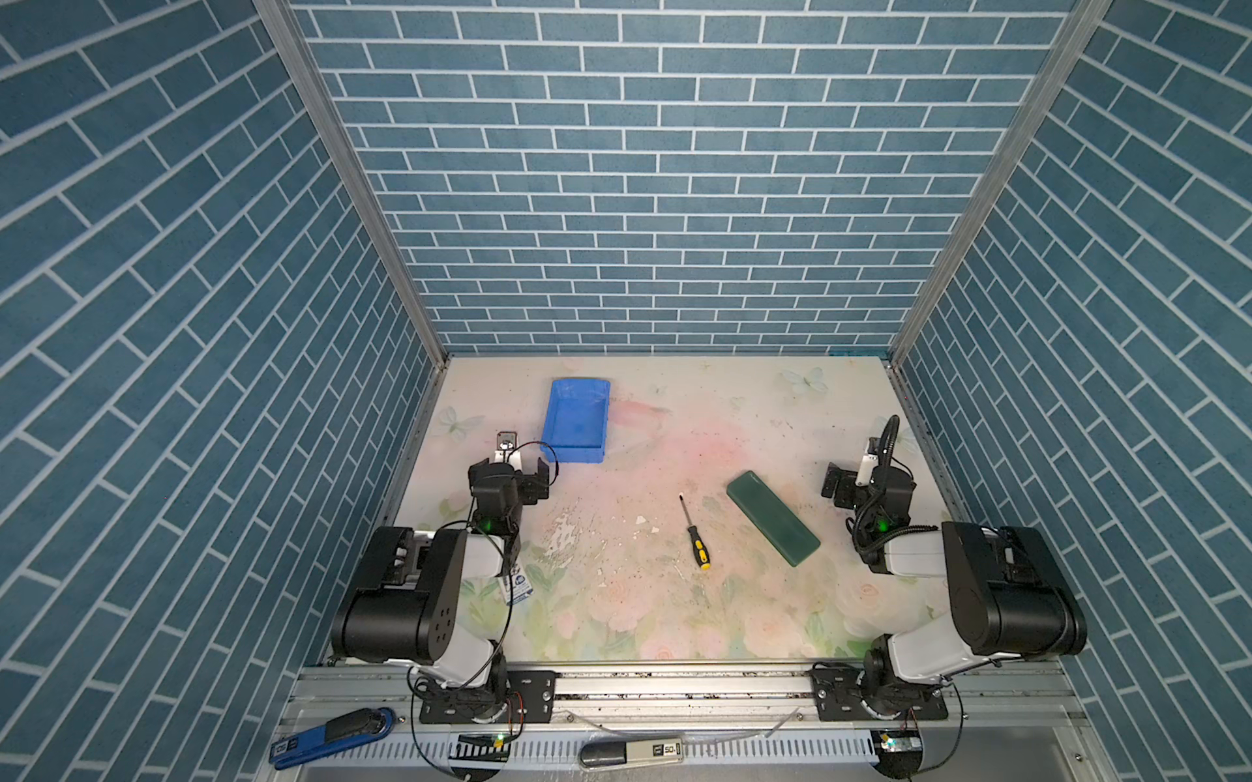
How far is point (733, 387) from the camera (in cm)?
117.7
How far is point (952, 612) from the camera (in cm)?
50.5
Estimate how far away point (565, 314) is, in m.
1.174
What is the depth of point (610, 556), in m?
0.904
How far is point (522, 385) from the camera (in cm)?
117.6
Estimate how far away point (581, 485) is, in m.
0.996
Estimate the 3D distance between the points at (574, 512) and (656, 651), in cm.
29.9
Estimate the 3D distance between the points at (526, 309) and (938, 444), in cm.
102.4
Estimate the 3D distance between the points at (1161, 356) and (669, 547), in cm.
77.0
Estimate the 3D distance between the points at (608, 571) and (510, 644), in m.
0.200
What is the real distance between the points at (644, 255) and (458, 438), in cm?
57.7
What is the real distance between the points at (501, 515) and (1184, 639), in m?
0.912
